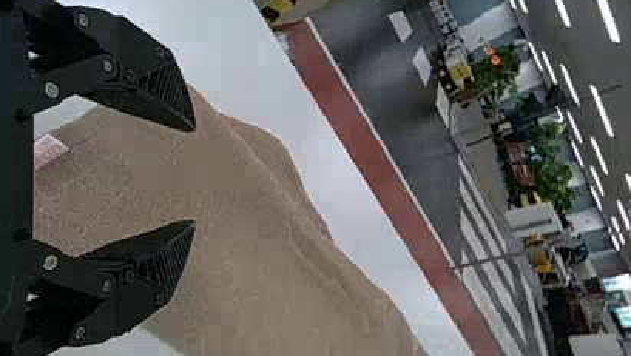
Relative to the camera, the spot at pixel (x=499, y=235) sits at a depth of six hundred forty-two centimetres.
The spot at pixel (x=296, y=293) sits thirty-eight centimetres from the camera.
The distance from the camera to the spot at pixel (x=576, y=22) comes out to six hundred twenty centimetres.
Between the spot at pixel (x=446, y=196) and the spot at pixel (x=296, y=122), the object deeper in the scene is the spot at pixel (x=446, y=196).
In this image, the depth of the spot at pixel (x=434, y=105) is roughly six hundred twenty-seven centimetres.
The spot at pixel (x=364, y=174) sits two hundred sixty-five centimetres from the camera.
